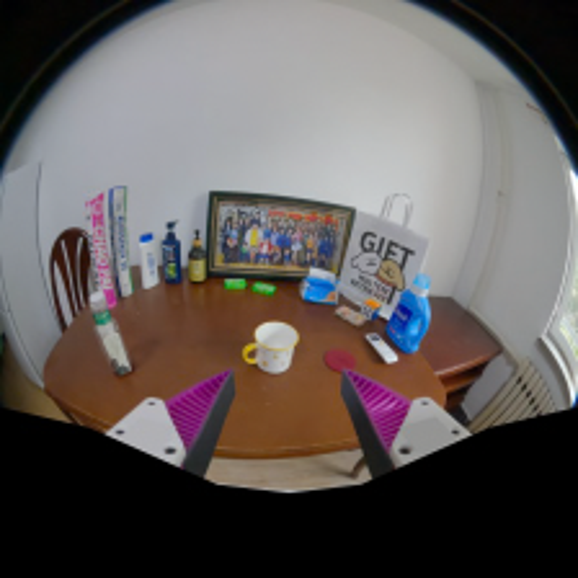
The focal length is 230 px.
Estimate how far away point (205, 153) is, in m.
0.73
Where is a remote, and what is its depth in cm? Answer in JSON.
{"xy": [378, 344], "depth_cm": 62.6}
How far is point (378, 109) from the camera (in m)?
0.72
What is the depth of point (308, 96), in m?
0.67
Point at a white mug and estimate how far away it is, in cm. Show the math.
Position in the image: (269, 334)
Opposite edges: (261, 368), (284, 322)
Size in the image = √((284 − 261)² + (368 − 322)²) = 51 px
Physical size ≈ 12.3 cm
Distance from the camera = focal length × physical size / size in the image = 230 × 12.3 / 51 = 55.5 cm
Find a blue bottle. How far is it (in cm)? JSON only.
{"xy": [408, 323], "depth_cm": 61.7}
